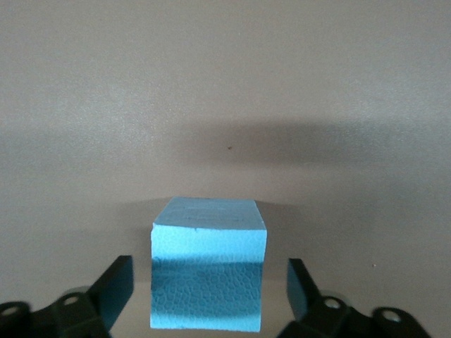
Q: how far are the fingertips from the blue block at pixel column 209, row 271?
1.1in
